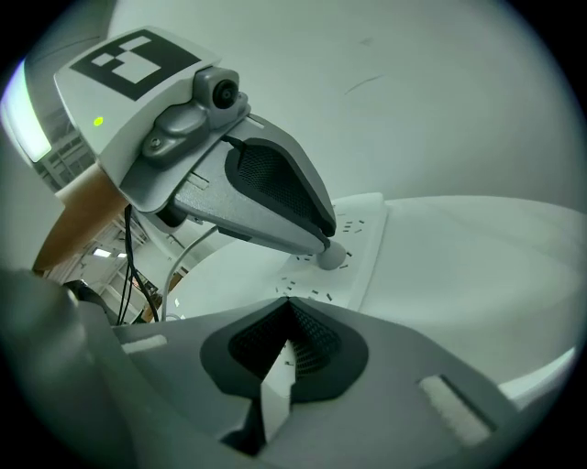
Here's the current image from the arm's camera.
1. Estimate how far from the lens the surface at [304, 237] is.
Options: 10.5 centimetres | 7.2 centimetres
10.5 centimetres
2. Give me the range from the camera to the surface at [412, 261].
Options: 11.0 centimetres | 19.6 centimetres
11.0 centimetres
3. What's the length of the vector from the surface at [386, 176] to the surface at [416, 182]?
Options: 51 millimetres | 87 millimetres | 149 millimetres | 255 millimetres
51 millimetres
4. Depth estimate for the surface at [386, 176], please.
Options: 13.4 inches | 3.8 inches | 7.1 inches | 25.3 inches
7.1 inches
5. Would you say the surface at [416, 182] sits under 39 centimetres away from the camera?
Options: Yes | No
Yes
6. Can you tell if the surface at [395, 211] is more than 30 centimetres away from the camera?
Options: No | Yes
No
